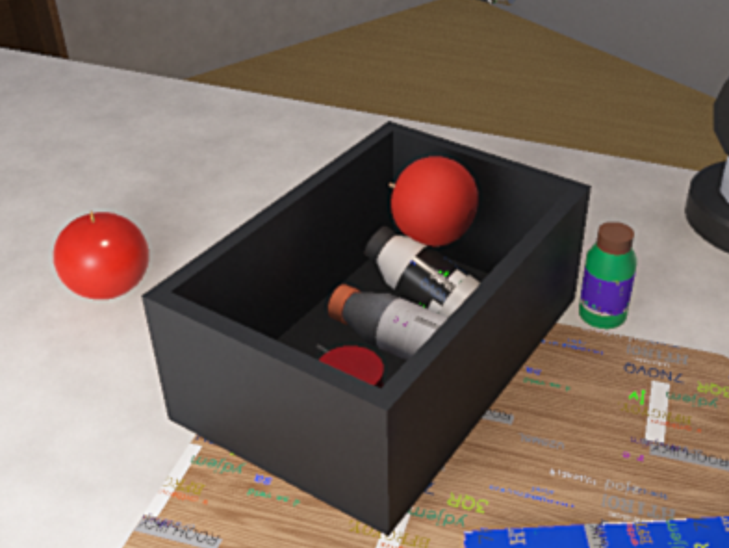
In camera coordinates, the bottle near (420,272) has a depth of 29.5 inches.
As far as I can tell, the spot at pixel (308,279) is 31.0 inches from the camera.
Along the camera's viewing axis, the spot at pixel (236,240) is 27.2 inches out.
The distance from the spot at pixel (88,220) to the bottle near (420,272) is 11.2 inches.
When the spot at pixel (88,220) and the spot at pixel (485,313) are compared by camera distance, the farther is the spot at pixel (88,220).
Seen from the camera, of the spot at pixel (95,188) and the spot at pixel (447,212) the further one is the spot at pixel (95,188).
In this image, the depth of the spot at pixel (303,483) is roughly 25.6 inches.
